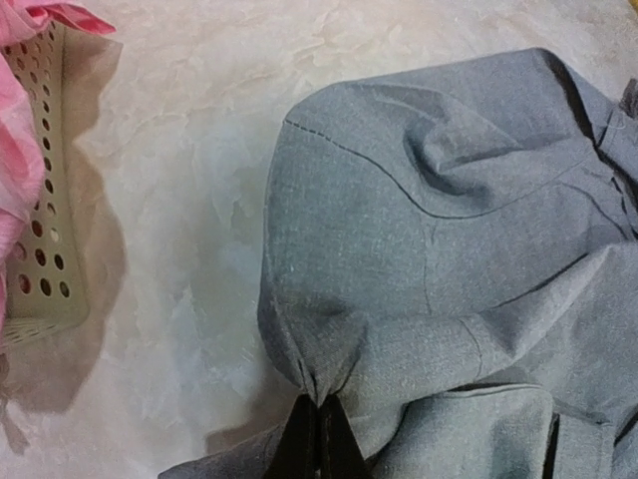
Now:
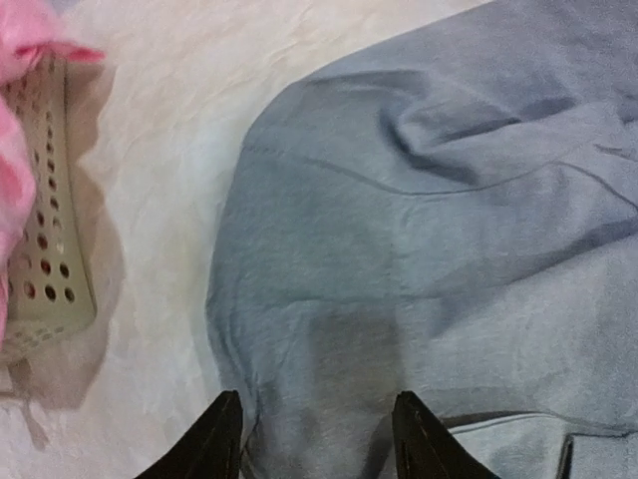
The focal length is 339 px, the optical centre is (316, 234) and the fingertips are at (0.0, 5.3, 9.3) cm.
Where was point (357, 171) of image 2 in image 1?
[395, 178]
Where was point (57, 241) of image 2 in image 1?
[51, 229]
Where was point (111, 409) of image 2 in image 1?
[104, 413]
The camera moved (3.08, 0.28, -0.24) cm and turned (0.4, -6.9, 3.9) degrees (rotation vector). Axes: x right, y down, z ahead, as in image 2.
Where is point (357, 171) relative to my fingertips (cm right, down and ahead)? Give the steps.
Match in image 1: (395, 178)
Lens distortion: small
Without the rotation = (395, 178) rotated by (-0.4, 6.9, -3.9) degrees = (435, 172)
Disparity in x = 435 - 357 = 78 px
Pixels from centre = 435 - 316 = 119 px
Depth = (focal length × move right - pixels from centre × move ahead) / disparity = (339 × 3.08 - 119 × (-0.24)) / 78 = (1044.12 - (-28.56)) / 78 = 1072.68 / 78 = 13.8 cm
Right of the camera = (x - centre x) × depth / focal length = (357 - 316) × 13.8 / 339 = 1.7 cm
Down from the camera = (y - centre y) × depth / focal length = (171 - 234) × 13.8 / 339 = -2.6 cm
From the fingertips = (right, down, depth) - fingertips = (1.7, -2.6, 13.8) - (0.0, 5.3, 9.3) = (1.7, -7.9, 4.5) cm
Would the fingertips close on that exact spot? no
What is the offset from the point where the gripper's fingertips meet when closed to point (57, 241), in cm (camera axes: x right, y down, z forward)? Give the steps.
Match in image 1: (51, 229)
Lens distortion: too large to triangulate
Depth ≈ 15.9 cm
Right of the camera ≈ -15.2 cm
Down from the camera ≈ 0.4 cm
From the fingertips = (right, down, depth) - fingertips = (-15.2, 0.4, 15.9) - (0.0, 5.3, 9.3) = (-15.2, -4.9, 6.6) cm
Would the fingertips close on that exact spot? no
